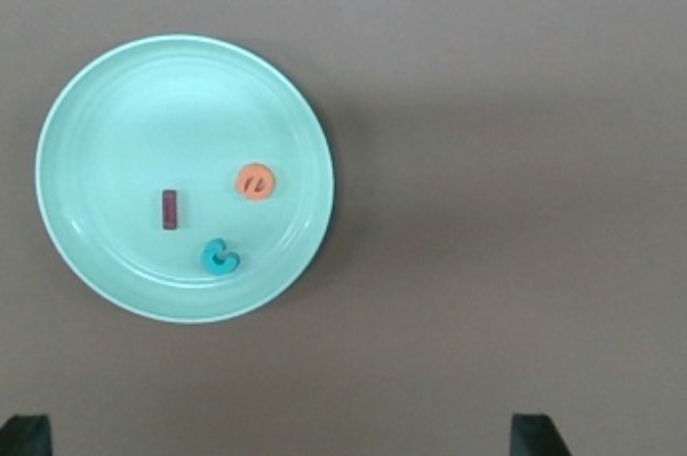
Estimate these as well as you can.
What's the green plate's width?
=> 19.6 cm
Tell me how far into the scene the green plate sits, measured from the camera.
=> 52.5 cm
